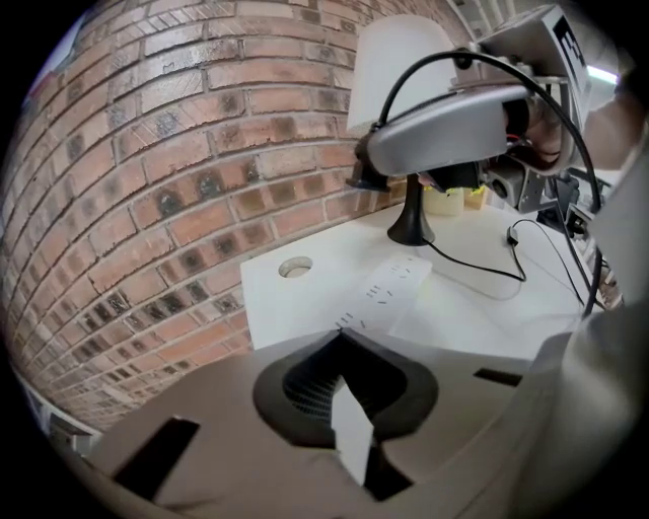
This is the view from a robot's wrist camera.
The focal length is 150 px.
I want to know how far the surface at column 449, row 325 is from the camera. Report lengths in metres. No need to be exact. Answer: 0.13 m
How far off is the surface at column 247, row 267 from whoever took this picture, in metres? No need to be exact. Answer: 0.27 m
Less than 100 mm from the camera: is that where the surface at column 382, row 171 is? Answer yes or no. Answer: yes
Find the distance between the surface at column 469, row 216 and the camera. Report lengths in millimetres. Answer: 360 mm
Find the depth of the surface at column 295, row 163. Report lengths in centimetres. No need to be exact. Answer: 27 cm
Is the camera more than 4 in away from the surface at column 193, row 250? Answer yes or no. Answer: yes
